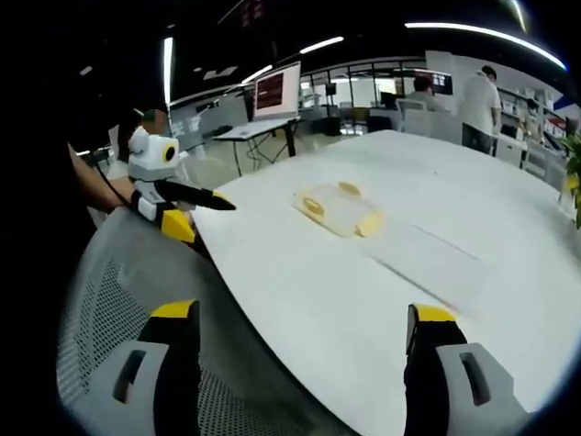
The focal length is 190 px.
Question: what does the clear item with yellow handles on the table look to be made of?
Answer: It looks like clear plastic.

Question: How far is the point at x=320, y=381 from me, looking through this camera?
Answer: 13.6 cm

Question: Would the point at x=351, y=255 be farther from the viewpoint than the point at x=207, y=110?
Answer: No

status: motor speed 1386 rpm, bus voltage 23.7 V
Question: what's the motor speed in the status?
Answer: The motor speed is 1386 rpm.

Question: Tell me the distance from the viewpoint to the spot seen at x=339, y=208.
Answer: 37.3 cm

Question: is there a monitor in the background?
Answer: Yes, there's a monitor on a desk in the background.

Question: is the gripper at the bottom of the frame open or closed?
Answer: It's open, with the two fingers well apart.

